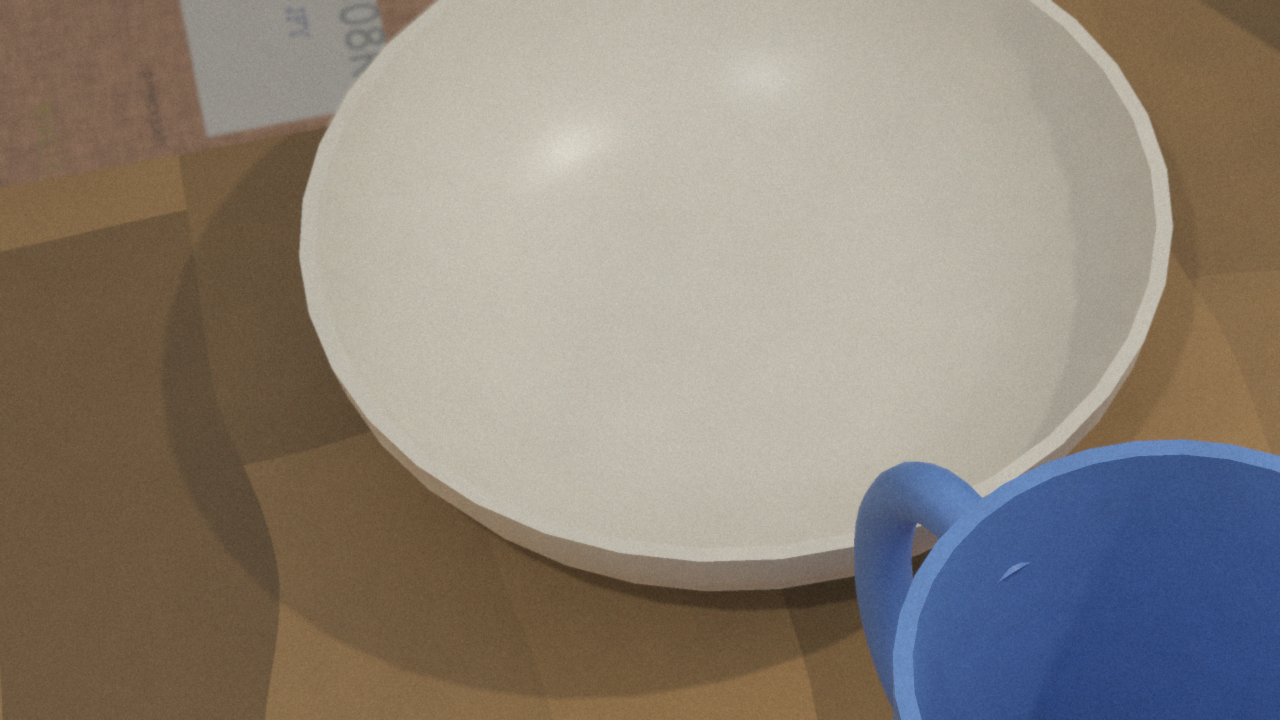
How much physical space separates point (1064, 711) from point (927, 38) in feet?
0.597

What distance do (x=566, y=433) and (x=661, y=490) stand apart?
0.076 ft

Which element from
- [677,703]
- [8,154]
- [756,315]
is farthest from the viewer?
[8,154]

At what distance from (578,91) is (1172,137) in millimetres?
120

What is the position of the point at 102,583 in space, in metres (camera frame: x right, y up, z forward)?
(-0.101, -0.042, 0.820)

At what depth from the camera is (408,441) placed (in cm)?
78.4

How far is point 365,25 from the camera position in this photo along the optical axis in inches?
72.72

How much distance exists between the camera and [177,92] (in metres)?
1.828

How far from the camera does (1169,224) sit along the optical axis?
807 mm

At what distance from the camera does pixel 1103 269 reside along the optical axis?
2.714ft

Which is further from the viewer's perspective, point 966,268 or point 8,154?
point 8,154

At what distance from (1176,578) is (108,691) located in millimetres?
211

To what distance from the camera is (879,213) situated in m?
0.863

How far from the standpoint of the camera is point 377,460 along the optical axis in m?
0.836

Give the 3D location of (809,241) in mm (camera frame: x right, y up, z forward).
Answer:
(33, 23, 860)

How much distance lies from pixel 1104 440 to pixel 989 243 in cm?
4.8

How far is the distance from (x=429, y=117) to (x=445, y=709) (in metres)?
0.126

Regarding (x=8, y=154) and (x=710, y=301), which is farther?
(x=8, y=154)

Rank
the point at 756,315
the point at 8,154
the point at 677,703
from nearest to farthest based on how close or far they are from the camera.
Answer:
the point at 677,703
the point at 756,315
the point at 8,154

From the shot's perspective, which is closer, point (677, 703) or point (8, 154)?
point (677, 703)

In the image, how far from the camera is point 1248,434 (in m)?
0.829

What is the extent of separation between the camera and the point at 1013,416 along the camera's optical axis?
820mm

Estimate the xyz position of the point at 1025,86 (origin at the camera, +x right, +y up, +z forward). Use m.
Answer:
(0.075, 0.053, 0.853)
